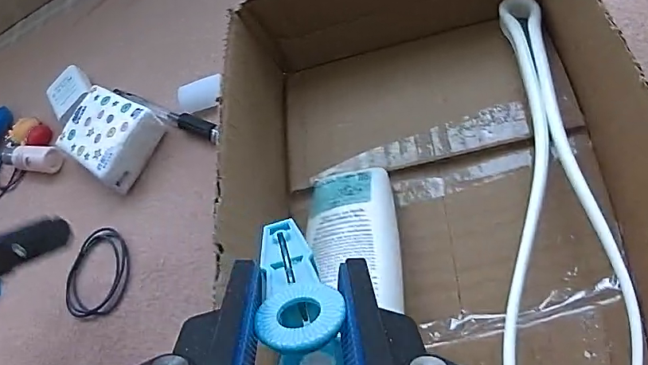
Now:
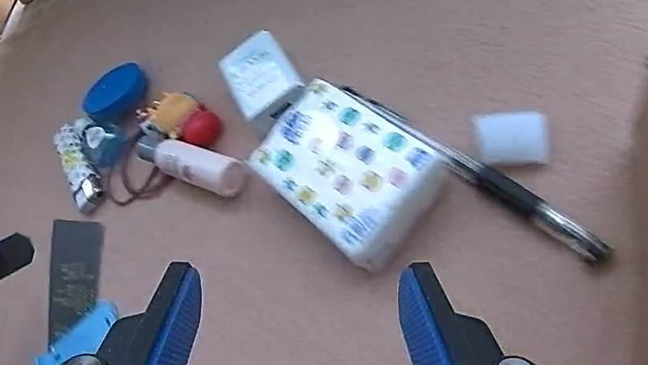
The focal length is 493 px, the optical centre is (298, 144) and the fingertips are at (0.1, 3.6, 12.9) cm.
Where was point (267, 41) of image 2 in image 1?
[72, 70]
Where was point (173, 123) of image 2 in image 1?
[22, 135]
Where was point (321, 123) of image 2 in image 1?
[91, 108]
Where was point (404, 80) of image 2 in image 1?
[152, 77]
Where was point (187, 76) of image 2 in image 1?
[36, 108]
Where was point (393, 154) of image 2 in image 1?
[124, 114]
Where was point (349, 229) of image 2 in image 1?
[100, 163]
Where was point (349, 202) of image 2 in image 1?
[99, 147]
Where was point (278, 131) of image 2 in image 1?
[70, 119]
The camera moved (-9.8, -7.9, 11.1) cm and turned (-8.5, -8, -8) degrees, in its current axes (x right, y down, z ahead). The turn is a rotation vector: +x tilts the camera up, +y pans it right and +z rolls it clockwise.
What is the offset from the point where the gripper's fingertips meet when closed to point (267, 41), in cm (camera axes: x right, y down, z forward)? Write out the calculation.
Same point in image 1: (72, 70)
Lens distortion: too large to triangulate
Depth by eye ≈ 25.5 cm
Right of the camera = (x - centre x) * depth / focal length = (267 - 298) * 25.5 / 493 = -1.6 cm
Down from the camera = (y - centre y) * depth / focal length = (41 - 144) * 25.5 / 493 = -5.3 cm
Offset = (right, down, depth) - fingertips = (-1.6, -5.3, 25.5) - (0.1, 3.6, 12.9) = (-1.7, -8.9, 12.6) cm
Is that point where the fingertips would close? no
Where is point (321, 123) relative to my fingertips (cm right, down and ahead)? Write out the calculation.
Same point in image 1: (91, 108)
Lens distortion: too large to triangulate
Depth by eye ≈ 21.1 cm
Right of the camera = (x - centre x) * depth / focal length = (321 - 298) * 21.1 / 493 = 1.0 cm
Down from the camera = (y - centre y) * depth / focal length = (123 - 144) * 21.1 / 493 = -0.9 cm
Offset = (right, down, depth) - fingertips = (1.0, -0.9, 21.1) - (0.1, 3.6, 12.9) = (0.9, -4.5, 8.2) cm
Is that point where the fingertips would close? no
